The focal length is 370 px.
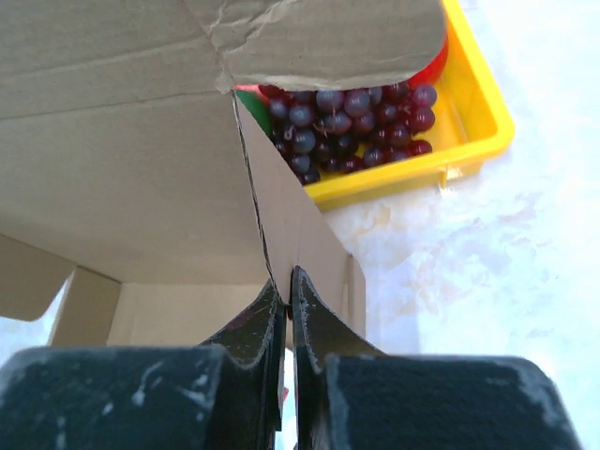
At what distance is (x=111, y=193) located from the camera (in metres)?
0.180

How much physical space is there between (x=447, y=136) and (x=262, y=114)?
172 millimetres

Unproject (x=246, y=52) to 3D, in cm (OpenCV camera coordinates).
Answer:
(-1.3, -4.2, 8.9)

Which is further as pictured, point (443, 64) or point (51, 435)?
point (443, 64)

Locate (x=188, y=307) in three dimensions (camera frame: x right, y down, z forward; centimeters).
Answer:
(-10.0, 7.2, 33.0)

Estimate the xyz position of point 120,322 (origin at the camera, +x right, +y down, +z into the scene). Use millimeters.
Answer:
(-174, 92, 353)

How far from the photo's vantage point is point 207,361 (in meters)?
0.033

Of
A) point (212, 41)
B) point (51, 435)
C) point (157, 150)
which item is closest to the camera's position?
point (51, 435)

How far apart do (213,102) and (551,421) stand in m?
0.102

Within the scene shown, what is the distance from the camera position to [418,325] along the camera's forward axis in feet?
0.949

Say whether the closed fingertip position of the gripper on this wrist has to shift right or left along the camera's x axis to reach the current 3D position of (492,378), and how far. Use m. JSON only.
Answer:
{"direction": "right", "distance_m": 0.021}

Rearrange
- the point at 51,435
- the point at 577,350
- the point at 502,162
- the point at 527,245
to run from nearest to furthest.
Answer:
the point at 51,435 < the point at 577,350 < the point at 527,245 < the point at 502,162

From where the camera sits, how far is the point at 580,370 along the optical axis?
248mm

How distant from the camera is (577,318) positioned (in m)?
0.259

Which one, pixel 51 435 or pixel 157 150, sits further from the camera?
pixel 157 150

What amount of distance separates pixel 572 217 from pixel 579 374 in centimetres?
11.6

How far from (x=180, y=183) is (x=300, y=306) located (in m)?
0.087

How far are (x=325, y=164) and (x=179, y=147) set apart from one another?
0.215 metres

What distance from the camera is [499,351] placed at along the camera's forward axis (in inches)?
10.51

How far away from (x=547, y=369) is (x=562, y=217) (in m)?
0.116

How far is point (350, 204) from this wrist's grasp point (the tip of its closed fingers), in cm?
20.5

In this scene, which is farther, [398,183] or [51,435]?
[398,183]

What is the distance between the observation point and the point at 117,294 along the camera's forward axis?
36.0cm

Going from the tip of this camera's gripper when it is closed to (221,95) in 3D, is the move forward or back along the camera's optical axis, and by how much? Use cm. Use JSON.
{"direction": "back", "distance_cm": 4.7}

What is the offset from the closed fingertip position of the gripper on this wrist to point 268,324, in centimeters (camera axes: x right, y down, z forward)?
(-0.4, 0.4, -5.9)

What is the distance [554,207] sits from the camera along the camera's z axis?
0.290 meters

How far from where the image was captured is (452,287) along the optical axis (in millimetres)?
292
